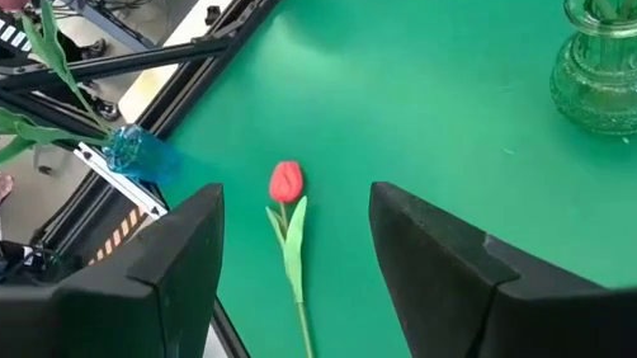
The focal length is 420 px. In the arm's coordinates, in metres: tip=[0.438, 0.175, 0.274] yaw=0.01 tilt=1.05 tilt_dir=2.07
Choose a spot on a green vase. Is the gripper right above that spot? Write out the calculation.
Green vase: at (610, 80)
Where the gripper would land: (521, 299)
Error right in the picture ~ 0.092 m
Error up in the picture ~ 0.109 m
Picture right, in the arm's axes = (cos(yaw), sin(yaw)) = (cos(0.01), sin(0.01)) = (1.000, 0.010)
Picture up, in the arm's axes = (-sin(yaw), cos(yaw)) = (-0.010, 1.000)
Move = error right * picture right + error up * picture up = 0.092 * (1.000, 0.010) + 0.109 * (-0.010, 1.000) = (0.091, 0.110) m
Goal = tip + move = (0.438, 0.175) + (0.091, 0.110) = (0.529, 0.285) m
Distance to move = sqrt(0.091**2 + 0.110**2) = 0.143 m
Lined up (within 0.02 m)? 0.143 >= 0.02, so no
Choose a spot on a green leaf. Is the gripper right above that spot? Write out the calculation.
Green leaf: at (292, 251)
Where the gripper would land: (521, 299)
Error right in the picture ~ -0.179 m
Error up in the picture ~ 0.055 m
Picture right, in the arm's axes = (cos(yaw), sin(yaw)) = (cos(0.01), sin(0.01)) = (1.000, 0.010)
Picture up, in the arm's axes = (-sin(yaw), cos(yaw)) = (-0.010, 1.000)
Move = error right * picture right + error up * picture up = -0.179 * (1.000, 0.010) + 0.055 * (-0.010, 1.000) = (-0.180, 0.053) m
Goal = tip + move = (0.438, 0.175) + (-0.180, 0.053) = (0.258, 0.228) m
Distance to move = sqrt((-0.180)**2 + 0.053**2) = 0.188 m
Lined up (within 0.02 m)? 0.188 >= 0.02, so no
